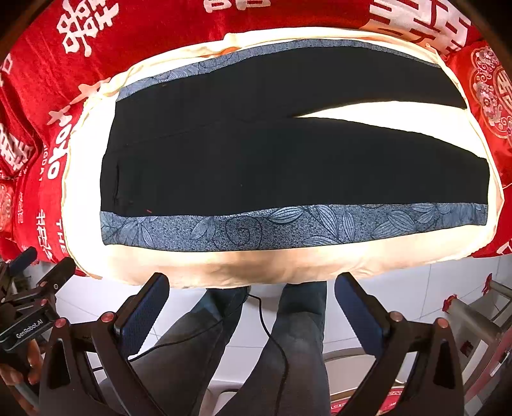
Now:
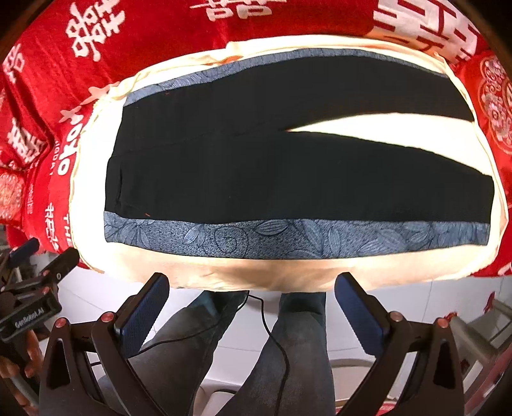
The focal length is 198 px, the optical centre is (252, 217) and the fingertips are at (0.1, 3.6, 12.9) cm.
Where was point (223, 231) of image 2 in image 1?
[235, 222]
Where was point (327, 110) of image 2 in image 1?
[331, 98]
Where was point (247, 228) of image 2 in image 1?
[260, 218]
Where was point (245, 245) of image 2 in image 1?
[259, 236]
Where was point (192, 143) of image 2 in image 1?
[194, 134]
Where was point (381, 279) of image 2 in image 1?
[391, 262]
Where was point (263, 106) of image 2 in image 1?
[267, 94]
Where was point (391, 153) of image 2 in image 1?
[394, 138]
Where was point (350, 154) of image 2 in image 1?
[358, 139]
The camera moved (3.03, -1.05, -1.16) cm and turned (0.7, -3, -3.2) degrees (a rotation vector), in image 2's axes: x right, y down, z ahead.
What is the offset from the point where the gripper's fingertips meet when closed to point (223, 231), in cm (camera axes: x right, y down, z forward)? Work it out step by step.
In image 1: (235, 222)
Lens distortion: small
With the camera's turn undone = (235, 222) rotated by (-0.7, 3, 3.2) degrees = (245, 224)
Parallax in x = 245 - 223 = 22 px
Pixels from centre = 245 - 252 = -7 px
Depth = (focal length × move right - pixels from centre × move ahead) / parallax = (198 × 3.03 - (-7) × (-1.16)) / 22 = (599.94 - 8.12) / 22 = 591.82 / 22 = 26.9 cm
Right of the camera = (x - centre x) × depth / focal length = (223 - 252) × 26.9 / 198 = -3.9 cm
Down from the camera = (y - centre y) × depth / focal length = (231 - 217) × 26.9 / 198 = 1.9 cm
Offset = (right, down, depth) - fingertips = (-3.9, 1.9, 26.9) - (0.1, 3.6, 12.9) = (-4.0, -1.7, 14.0) cm
Between the fingers? no
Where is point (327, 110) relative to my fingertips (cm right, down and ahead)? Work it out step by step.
In image 1: (331, 98)
Lens distortion: too large to triangulate
Estimated depth ≈ 24.6 cm
Right of the camera ≈ 11.1 cm
Down from the camera ≈ -15.7 cm
Offset = (right, down, depth) - fingertips = (11.1, -15.7, 24.6) - (0.1, 3.6, 12.9) = (11.0, -19.3, 11.7) cm
Between the fingers? no
